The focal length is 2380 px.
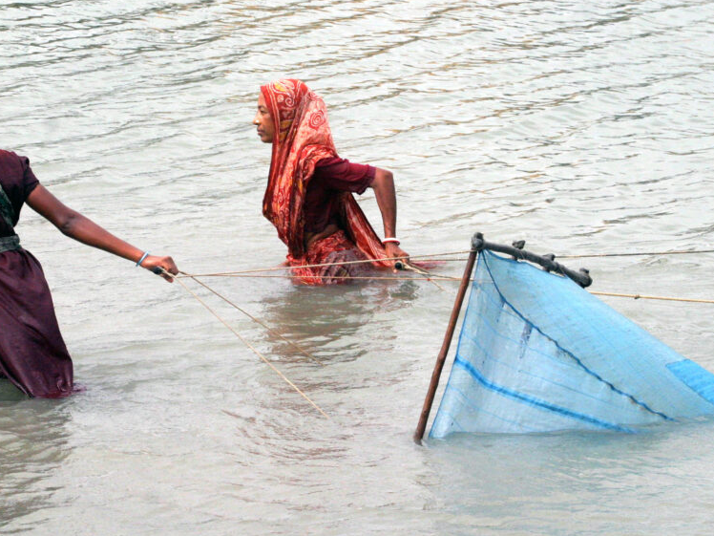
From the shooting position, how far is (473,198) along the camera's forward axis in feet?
56.0

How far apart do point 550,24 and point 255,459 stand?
750 inches

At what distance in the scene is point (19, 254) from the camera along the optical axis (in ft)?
31.1

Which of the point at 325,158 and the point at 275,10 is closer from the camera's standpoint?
the point at 325,158

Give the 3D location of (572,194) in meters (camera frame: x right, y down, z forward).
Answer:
(1.55, -0.53, 17.13)

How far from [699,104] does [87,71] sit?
595cm

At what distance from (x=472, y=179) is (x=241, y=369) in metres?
7.39

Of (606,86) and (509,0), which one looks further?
(509,0)

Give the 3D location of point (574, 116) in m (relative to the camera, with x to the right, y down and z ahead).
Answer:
(1.94, -1.35, 21.28)

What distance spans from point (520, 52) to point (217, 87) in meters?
4.06

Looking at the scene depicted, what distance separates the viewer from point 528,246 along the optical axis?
1488cm

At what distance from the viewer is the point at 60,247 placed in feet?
49.4

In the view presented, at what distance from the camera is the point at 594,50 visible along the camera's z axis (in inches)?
1005

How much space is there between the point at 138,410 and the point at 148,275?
174 inches

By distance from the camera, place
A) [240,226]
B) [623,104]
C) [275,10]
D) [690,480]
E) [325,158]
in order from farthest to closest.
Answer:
[275,10] > [623,104] > [240,226] > [325,158] > [690,480]

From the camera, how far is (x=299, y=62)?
79.0ft

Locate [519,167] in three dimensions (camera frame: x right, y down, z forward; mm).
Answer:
(1268, -781, 18565)

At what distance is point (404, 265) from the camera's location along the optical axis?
12091 millimetres

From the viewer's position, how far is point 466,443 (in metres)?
8.66

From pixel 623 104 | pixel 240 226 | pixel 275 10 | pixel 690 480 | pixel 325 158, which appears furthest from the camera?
pixel 275 10

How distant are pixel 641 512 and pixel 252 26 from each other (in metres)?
19.2

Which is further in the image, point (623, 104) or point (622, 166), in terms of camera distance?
point (623, 104)

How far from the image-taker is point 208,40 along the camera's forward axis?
25.4 meters
